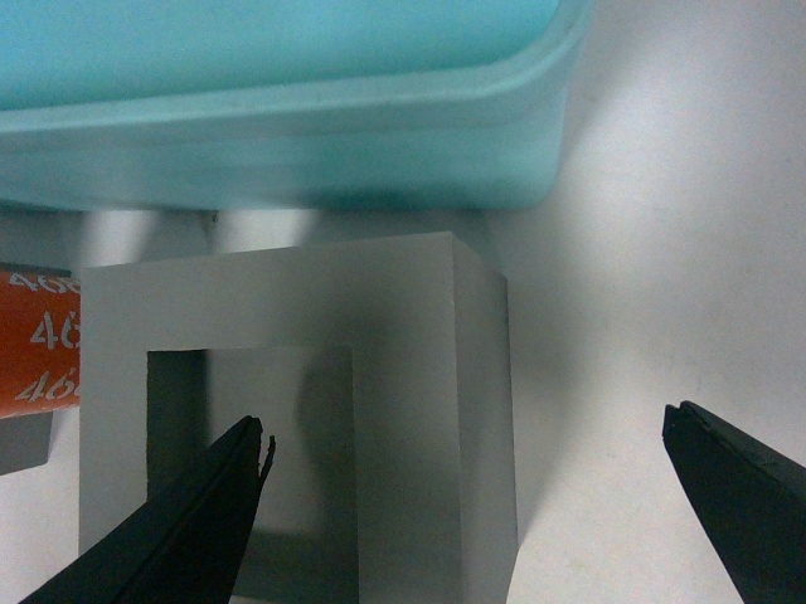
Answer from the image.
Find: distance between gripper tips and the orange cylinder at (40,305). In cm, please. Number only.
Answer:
12.7
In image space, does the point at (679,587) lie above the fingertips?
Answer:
no
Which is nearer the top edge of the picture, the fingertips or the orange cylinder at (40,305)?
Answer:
the orange cylinder at (40,305)
